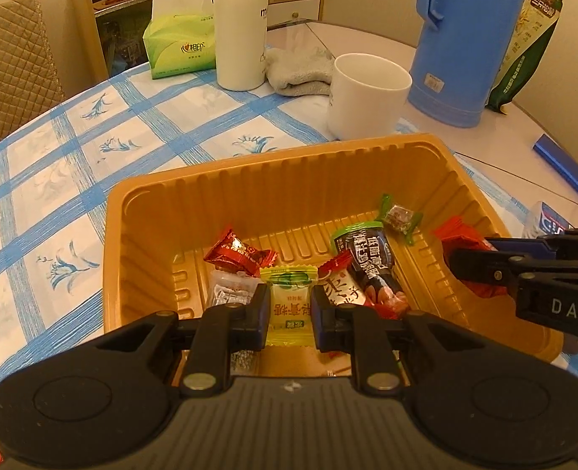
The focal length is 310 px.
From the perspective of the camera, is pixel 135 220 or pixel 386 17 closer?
pixel 135 220

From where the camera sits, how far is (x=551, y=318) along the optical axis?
0.093 m

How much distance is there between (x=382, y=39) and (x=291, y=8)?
63.7 cm

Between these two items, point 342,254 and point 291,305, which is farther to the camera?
point 342,254

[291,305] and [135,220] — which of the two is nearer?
[291,305]

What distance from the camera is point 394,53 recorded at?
0.520m

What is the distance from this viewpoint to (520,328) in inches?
6.88

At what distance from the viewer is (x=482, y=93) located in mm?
349

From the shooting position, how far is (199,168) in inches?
8.31

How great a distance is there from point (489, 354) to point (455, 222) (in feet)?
0.436

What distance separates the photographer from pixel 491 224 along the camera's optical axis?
0.201m

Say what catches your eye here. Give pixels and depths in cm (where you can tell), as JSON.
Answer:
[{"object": "tall blue thermos jug", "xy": [463, 33], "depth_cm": 28.7}, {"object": "grey cloth", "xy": [296, 71], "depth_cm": 37.2}, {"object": "white flask", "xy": [241, 21], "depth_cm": 30.7}, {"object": "clear-wrapped sweet", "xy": [231, 292]}, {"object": "yellow-green wrapped candy", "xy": [287, 307], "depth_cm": 15.0}, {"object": "blue-checked cloth", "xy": [48, 185], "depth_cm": 27.9}]

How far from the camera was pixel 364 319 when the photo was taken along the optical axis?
93mm

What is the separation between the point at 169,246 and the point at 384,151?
0.188 meters

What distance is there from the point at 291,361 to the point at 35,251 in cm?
25.9

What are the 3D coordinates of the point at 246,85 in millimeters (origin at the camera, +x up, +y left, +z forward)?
(199, 57, 383)

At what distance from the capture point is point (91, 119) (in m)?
0.348

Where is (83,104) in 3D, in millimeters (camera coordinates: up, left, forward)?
(191, 312, 369)
